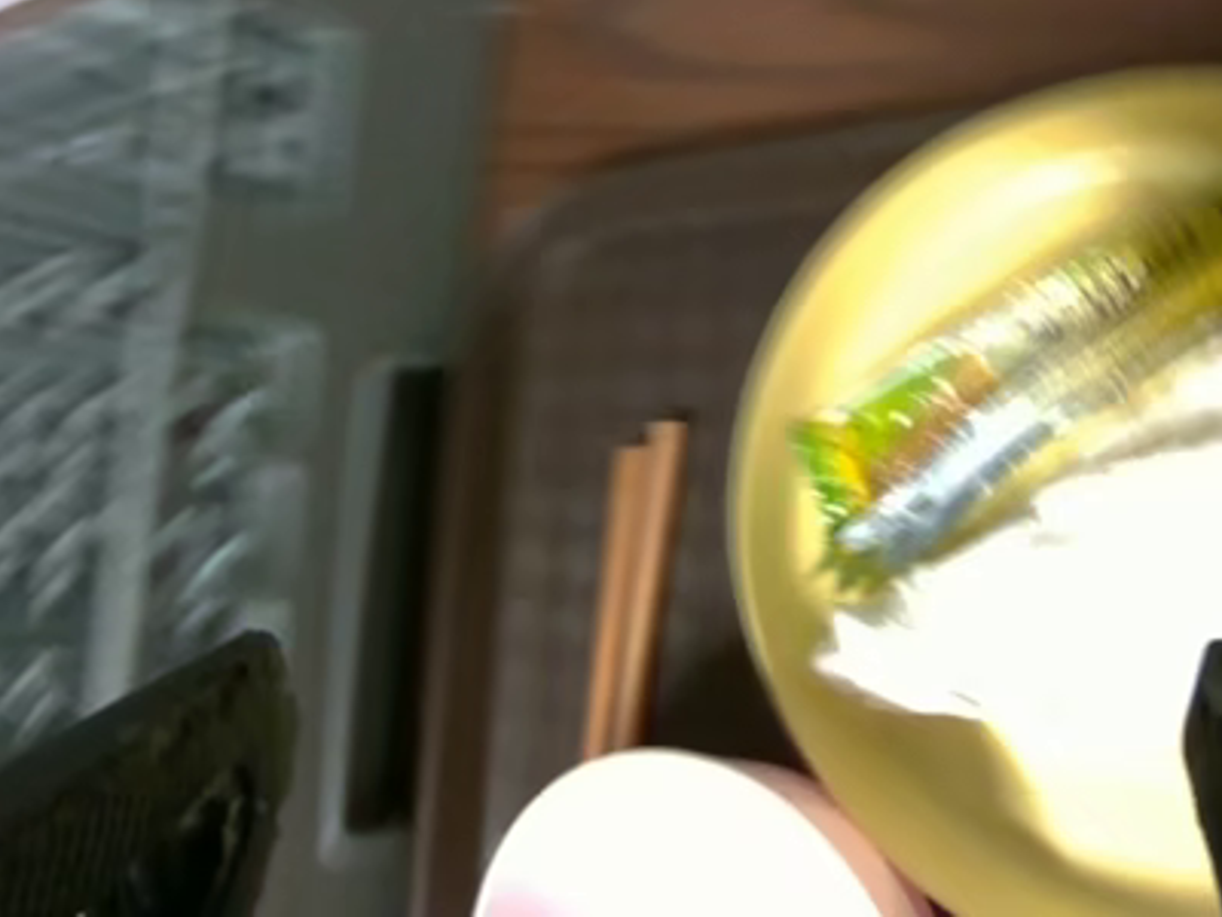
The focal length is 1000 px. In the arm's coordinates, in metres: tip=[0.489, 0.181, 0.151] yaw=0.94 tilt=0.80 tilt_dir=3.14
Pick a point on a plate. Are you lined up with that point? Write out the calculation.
Plate: pixel (1031, 172)
Where the gripper would land if lowered straight down: (1069, 635)
Error right in the image: about -0.001 m
Error up in the image: about 0.103 m
Image right, in the arm's axes = (cos(yaw), sin(yaw)) = (cos(0.94), sin(0.94)) = (0.590, 0.808)
Image up, in the arm's axes = (-sin(yaw), cos(yaw)) = (-0.808, 0.590)
Move = error right * image right + error up * image up = -0.001 * (0.590, 0.808) + 0.103 * (-0.808, 0.590) = (-0.084, 0.060) m
New position = tip + move = (0.489, 0.181) + (-0.084, 0.060) = (0.405, 0.241) m
Distance to move = sqrt((-0.084)^2 + 0.060^2) = 0.103 m
Lined up (within 0.02 m)? 0.103 >= 0.02, so no
